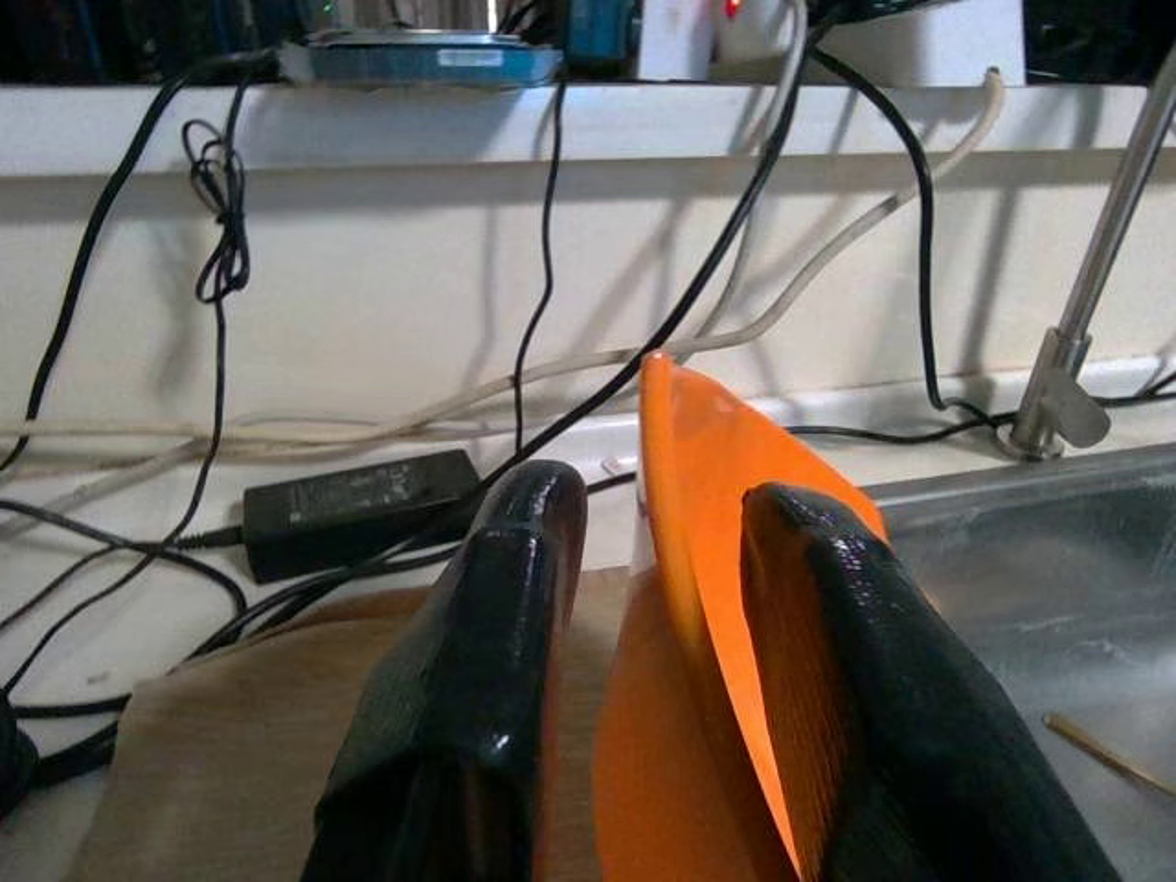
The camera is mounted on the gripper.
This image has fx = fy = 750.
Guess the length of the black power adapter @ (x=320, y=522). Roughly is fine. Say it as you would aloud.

Twelve centimetres.

